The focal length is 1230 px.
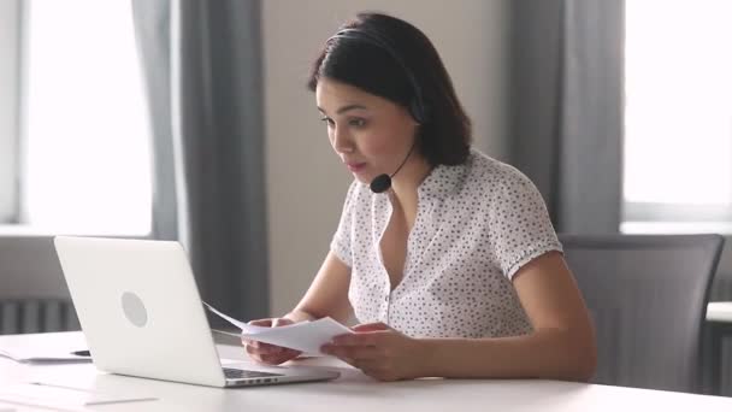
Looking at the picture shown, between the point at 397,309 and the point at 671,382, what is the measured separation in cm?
45

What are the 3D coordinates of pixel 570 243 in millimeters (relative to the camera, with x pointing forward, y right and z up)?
(2092, 348, -65)

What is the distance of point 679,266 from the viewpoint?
6.48 ft

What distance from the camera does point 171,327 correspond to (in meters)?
1.51

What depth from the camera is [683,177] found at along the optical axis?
3857mm

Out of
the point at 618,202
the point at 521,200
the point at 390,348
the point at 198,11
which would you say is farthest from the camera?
the point at 618,202

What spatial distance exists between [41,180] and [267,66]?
653mm

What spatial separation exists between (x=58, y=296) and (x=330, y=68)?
1309 millimetres

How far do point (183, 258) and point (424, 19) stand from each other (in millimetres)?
2304

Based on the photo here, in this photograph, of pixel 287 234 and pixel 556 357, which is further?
pixel 287 234

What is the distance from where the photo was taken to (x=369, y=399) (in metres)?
1.45

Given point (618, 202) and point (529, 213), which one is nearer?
point (529, 213)

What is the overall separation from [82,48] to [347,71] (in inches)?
59.3

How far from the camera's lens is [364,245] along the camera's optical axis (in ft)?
6.88

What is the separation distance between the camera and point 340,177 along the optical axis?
3336 mm

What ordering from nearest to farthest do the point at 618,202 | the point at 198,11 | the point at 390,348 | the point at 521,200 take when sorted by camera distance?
the point at 390,348, the point at 521,200, the point at 198,11, the point at 618,202

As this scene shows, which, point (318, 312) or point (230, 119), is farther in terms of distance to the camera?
point (230, 119)

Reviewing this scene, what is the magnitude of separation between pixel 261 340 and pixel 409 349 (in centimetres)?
19

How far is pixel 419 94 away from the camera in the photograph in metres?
1.90

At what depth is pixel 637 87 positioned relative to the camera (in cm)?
394

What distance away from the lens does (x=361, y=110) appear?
188 centimetres

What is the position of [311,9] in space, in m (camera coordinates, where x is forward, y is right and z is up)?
(3.25, -0.15, 0.52)

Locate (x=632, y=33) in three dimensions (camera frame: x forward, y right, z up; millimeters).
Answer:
(3928, 854, 553)
